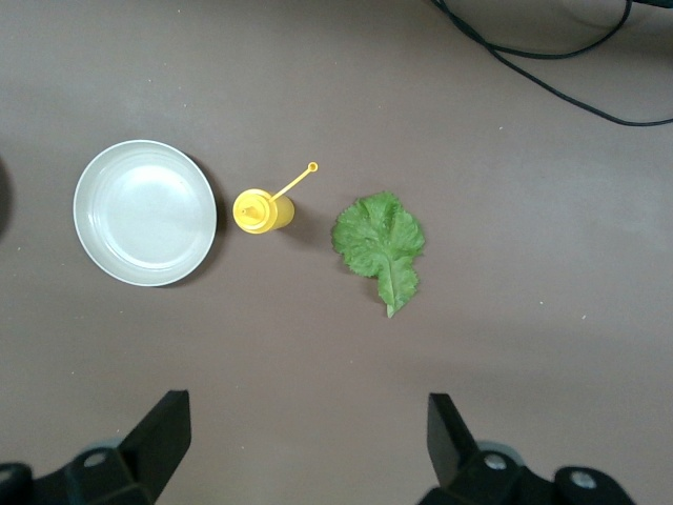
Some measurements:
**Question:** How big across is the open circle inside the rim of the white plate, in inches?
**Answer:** 7.3

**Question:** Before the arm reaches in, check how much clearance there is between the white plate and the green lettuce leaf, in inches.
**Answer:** 6.4

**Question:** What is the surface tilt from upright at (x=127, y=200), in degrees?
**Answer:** 88

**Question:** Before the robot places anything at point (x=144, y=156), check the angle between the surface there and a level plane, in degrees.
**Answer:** 23

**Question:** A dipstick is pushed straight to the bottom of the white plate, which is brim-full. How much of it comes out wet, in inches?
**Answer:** 0.7

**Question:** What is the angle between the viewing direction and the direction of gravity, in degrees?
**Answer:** 6

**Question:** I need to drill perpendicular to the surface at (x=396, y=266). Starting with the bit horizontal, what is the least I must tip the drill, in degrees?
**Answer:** 77

